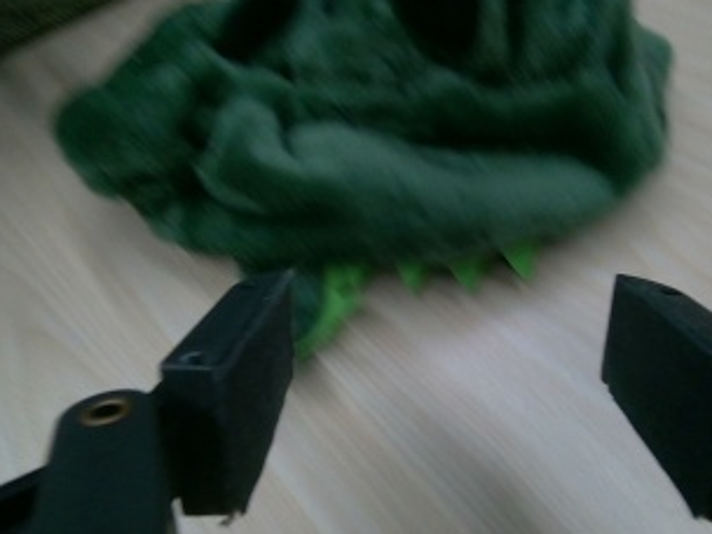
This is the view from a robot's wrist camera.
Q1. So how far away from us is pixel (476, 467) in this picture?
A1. around 0.142 m

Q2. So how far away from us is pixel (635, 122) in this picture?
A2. around 0.156 m

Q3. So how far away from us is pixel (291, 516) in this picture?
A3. around 0.143 m

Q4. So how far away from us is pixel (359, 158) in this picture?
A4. around 0.161 m

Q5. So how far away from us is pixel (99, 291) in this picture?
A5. around 0.199 m

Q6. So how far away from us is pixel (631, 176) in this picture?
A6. around 0.163 m

